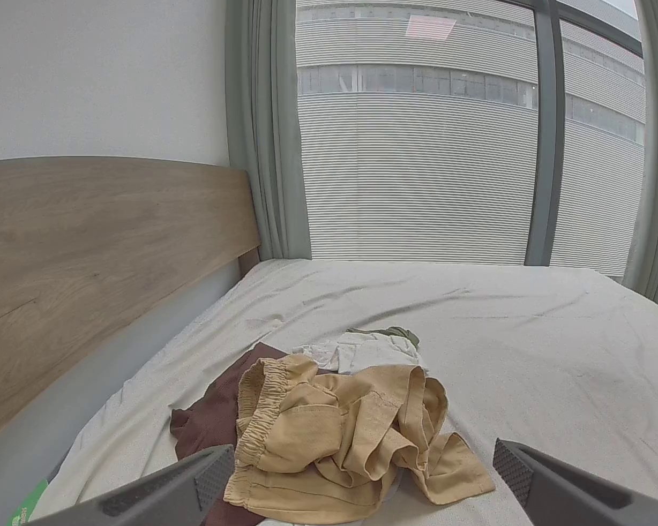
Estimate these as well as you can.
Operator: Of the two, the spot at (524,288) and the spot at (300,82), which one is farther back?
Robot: The spot at (300,82) is further.
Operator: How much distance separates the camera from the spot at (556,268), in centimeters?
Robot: Roughly 125.1 cm.
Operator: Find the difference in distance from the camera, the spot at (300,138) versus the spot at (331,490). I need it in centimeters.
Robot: Something like 110.1 cm.
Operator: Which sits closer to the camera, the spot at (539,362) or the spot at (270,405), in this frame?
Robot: Looks like the spot at (270,405).
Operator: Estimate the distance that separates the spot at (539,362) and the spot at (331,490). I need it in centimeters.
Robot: Just about 55.0 cm.
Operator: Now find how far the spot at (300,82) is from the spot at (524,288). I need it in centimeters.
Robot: Around 149.0 cm, point to point.
